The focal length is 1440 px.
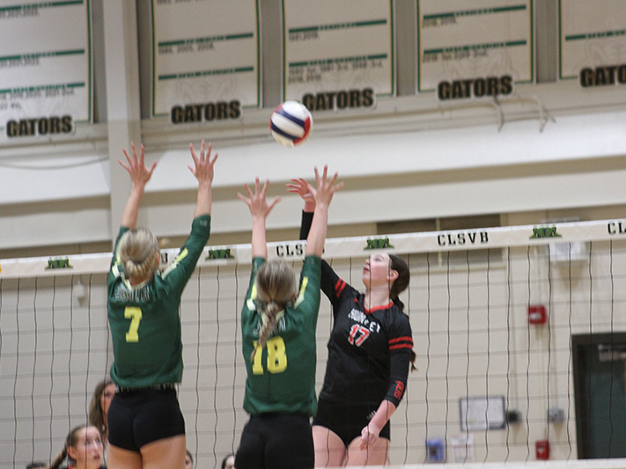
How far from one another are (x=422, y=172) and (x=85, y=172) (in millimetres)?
4673

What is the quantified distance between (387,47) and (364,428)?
9828 millimetres

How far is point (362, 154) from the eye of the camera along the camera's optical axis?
1786 cm

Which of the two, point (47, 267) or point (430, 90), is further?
point (430, 90)

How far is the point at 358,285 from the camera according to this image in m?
17.5

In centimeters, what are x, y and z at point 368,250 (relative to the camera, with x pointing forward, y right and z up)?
(1018, 39, -11)

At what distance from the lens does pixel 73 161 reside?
19380 mm

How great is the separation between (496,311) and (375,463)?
26.4ft

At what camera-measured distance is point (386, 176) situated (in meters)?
17.8

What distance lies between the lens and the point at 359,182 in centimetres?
1792

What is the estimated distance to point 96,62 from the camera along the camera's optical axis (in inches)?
772

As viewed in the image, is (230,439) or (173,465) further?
(230,439)

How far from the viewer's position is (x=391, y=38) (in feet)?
59.4

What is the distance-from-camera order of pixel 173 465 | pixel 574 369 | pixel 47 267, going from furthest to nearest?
pixel 574 369
pixel 47 267
pixel 173 465

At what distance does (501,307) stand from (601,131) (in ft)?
7.82

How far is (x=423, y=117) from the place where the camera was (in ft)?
58.7

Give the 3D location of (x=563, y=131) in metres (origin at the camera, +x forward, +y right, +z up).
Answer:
(17.09, 2.97, 1.22)

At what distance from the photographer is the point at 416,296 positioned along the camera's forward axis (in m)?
17.3

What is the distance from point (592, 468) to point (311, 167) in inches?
368

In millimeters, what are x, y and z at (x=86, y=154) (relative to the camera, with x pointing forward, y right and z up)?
(19442, -3046, 1079)

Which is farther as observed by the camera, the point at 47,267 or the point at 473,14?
the point at 473,14

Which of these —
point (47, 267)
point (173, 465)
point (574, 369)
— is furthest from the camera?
point (574, 369)

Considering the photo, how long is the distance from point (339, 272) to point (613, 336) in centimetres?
338
